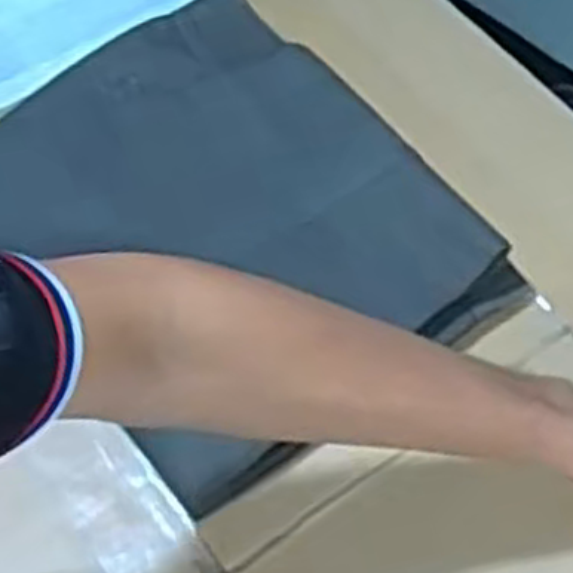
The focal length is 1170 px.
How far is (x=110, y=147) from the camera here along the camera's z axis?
0.764m

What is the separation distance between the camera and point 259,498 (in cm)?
65.3

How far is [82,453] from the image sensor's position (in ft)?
2.154

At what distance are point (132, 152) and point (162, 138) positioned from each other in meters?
0.022

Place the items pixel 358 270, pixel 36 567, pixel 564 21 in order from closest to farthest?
1. pixel 36 567
2. pixel 358 270
3. pixel 564 21

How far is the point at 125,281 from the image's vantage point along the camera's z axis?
0.464m

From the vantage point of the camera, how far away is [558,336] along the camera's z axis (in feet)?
2.365

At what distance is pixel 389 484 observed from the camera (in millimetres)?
667

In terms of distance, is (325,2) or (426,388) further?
(325,2)

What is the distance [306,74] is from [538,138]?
16.3cm

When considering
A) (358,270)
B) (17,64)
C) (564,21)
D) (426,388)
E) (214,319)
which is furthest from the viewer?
(564,21)

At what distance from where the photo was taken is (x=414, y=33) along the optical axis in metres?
0.811

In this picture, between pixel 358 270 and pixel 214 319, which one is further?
pixel 358 270

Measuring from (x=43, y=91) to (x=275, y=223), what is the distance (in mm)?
199

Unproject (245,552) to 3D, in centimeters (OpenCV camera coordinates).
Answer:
(-2.2, 14.5, 64.1)

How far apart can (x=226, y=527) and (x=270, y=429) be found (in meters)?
0.149

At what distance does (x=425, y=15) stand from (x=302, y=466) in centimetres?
34.4

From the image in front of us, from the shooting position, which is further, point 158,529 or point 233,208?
point 233,208

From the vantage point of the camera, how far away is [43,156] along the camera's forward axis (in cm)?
76.3

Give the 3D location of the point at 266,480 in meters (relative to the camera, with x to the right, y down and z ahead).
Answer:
(-0.011, 0.108, 0.657)

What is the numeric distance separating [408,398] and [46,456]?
0.227 meters

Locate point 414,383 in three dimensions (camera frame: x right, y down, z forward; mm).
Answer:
(59, 44, 535)

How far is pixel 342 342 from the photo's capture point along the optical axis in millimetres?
519
